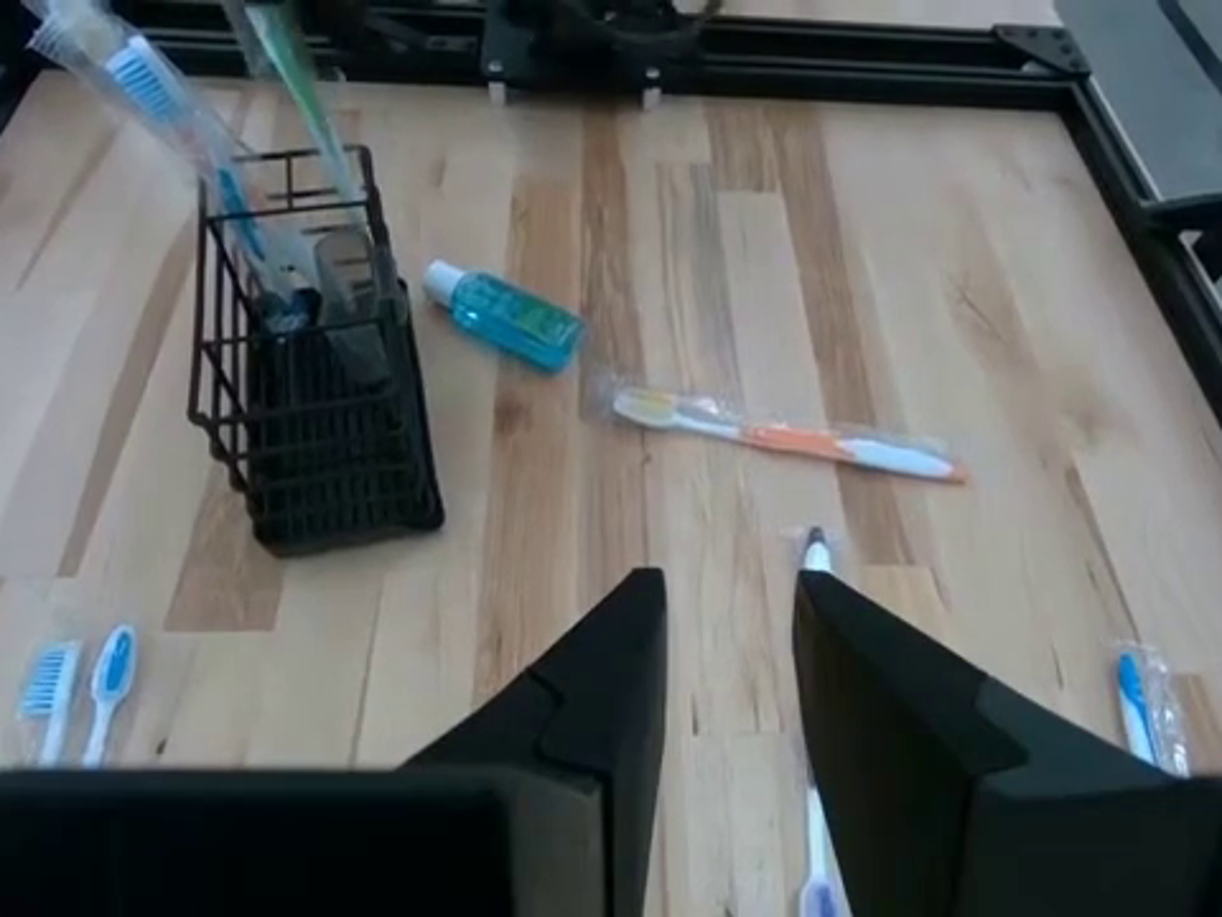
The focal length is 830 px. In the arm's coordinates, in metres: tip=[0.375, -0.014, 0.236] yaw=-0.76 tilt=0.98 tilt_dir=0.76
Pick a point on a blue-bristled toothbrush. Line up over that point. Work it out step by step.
Blue-bristled toothbrush: at (118, 661)
Going straight down, the gripper lands at: (630, 889)
Gap right in the picture ≈ -0.210 m
Gap up in the picture ≈ 0.078 m
Picture right, in the arm's axes = (cos(yaw), sin(yaw)) = (cos(-0.76), sin(-0.76)) = (0.725, -0.689)
Picture up, in the arm's axes = (-sin(yaw), cos(yaw)) = (0.689, 0.725)
Move = gap right · picture right + gap up · picture up = -0.210 · (0.725, -0.689) + 0.078 · (0.689, 0.725) = (-0.099, 0.201) m
Goal = tip + move = (0.375, -0.014) + (-0.099, 0.201) = (0.276, 0.187) m
Distance to move = √((-0.099)² + 0.201²) = 0.224 m
Already lined up (within 0.02 m)? 0.224 ≥ 0.02, so no
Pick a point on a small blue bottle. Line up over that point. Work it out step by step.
Small blue bottle: at (502, 314)
Going straight down, the gripper lands at: (630, 889)
Gap right in the picture ≈ -0.074 m
Gap up in the picture ≈ 0.270 m
Picture right, in the arm's axes = (cos(yaw), sin(yaw)) = (cos(-0.76), sin(-0.76)) = (0.725, -0.689)
Picture up, in the arm's axes = (-sin(yaw), cos(yaw)) = (0.689, 0.725)
Move = gap right · picture right + gap up · picture up = -0.074 · (0.725, -0.689) + 0.270 · (0.689, 0.725) = (0.132, 0.247) m
Goal = tip + move = (0.375, -0.014) + (0.132, 0.247) = (0.507, 0.233) m
Distance to move = √(0.132² + 0.247²) = 0.280 m
Already lined up (within 0.02 m)? 0.280 ≥ 0.02, so no
